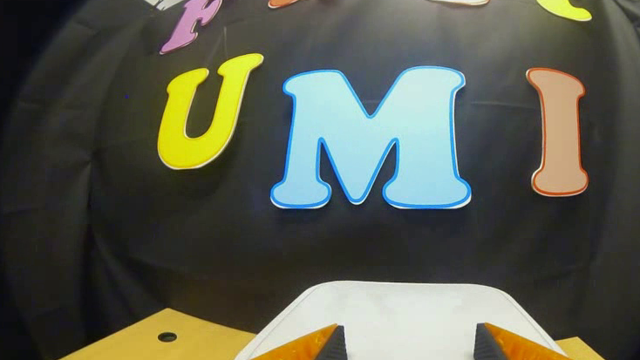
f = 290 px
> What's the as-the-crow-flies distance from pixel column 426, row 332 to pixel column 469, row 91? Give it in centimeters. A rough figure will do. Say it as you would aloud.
Forty-five centimetres
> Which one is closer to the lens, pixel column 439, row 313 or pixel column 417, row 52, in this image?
Pixel column 439, row 313
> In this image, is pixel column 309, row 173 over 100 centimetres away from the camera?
Nope
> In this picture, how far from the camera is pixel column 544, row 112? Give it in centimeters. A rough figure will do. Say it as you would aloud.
Thirty-eight centimetres
